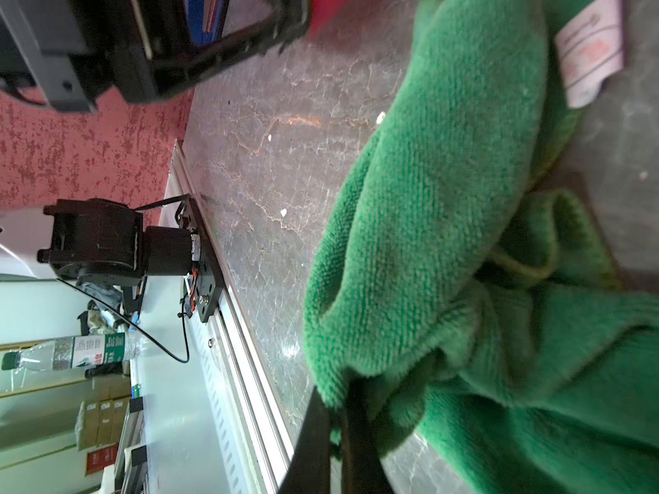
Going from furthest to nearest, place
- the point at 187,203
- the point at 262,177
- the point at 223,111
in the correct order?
1. the point at 187,203
2. the point at 223,111
3. the point at 262,177

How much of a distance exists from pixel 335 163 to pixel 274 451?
0.729 ft

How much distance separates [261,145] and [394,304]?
256 millimetres

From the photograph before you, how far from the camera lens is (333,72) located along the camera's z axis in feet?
0.672

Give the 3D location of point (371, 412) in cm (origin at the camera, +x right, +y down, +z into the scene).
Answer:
(1.2, 4.4, 7.9)

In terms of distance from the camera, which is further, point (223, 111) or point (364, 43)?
point (223, 111)

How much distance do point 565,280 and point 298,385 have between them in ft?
0.602

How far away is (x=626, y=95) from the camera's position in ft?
0.288

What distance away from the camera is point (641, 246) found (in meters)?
0.084

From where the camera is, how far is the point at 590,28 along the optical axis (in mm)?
92

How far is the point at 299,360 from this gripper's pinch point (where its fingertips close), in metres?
0.128

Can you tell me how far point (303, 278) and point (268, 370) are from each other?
92 millimetres

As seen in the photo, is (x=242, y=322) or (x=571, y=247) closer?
(x=571, y=247)

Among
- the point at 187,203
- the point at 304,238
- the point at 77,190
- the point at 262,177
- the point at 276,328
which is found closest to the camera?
the point at 304,238

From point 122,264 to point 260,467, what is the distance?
0.798 feet

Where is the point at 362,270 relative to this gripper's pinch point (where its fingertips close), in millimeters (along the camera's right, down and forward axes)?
(6, -43, -18)

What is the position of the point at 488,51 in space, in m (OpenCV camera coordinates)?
(0.047, -0.054, 0.080)

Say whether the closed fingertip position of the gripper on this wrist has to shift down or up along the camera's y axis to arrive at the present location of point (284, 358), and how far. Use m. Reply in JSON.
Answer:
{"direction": "down", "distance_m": 0.037}

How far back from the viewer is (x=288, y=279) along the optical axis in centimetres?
23.6

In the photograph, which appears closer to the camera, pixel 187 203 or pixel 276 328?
pixel 276 328

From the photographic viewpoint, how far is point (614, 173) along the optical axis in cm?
8.9

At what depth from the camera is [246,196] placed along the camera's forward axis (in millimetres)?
307

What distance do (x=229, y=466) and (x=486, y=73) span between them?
364mm

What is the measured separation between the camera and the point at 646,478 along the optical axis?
0.234 feet

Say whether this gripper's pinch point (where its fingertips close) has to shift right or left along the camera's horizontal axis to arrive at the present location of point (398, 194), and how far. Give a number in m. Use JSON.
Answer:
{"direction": "right", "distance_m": 0.017}

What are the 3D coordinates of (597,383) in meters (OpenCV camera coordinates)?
(0.076, 0.036, 0.077)

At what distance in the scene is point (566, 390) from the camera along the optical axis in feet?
0.266
